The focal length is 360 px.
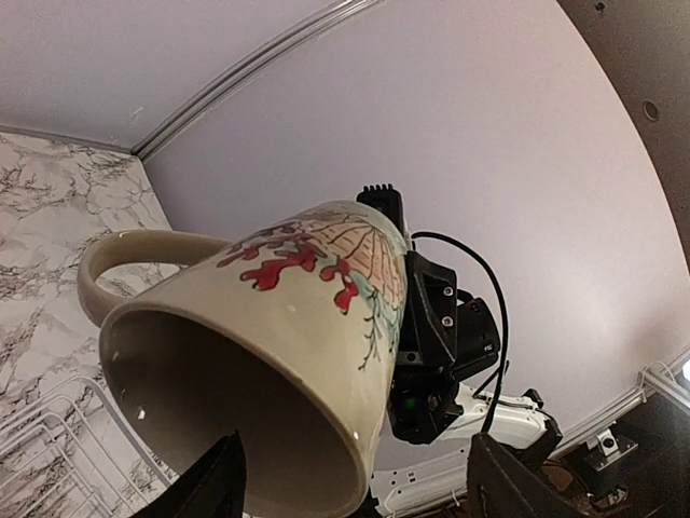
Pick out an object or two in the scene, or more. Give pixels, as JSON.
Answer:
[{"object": "handle", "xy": [129, 259]}]

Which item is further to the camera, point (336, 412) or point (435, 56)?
point (435, 56)

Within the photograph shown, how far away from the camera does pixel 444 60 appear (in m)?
0.60

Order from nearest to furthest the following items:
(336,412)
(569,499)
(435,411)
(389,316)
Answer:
1. (336,412)
2. (389,316)
3. (435,411)
4. (569,499)

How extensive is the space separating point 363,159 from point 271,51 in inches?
11.37

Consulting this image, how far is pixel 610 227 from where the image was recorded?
0.60 meters

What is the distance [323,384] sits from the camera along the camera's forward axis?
74 mm

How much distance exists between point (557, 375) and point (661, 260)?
1.139 feet

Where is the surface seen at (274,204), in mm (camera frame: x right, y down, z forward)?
(-147, -116, 672)

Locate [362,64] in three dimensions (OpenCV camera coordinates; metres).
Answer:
(0.020, -0.383, 0.620)

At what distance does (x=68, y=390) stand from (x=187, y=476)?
1.189 ft

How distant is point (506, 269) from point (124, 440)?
0.66 m

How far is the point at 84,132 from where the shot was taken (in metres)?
0.50

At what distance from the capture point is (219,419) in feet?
0.39

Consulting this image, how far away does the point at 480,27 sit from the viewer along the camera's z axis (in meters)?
0.58

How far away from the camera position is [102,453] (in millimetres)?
291

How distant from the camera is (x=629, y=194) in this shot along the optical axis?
23.26 inches

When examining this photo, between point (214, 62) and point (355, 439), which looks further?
point (214, 62)
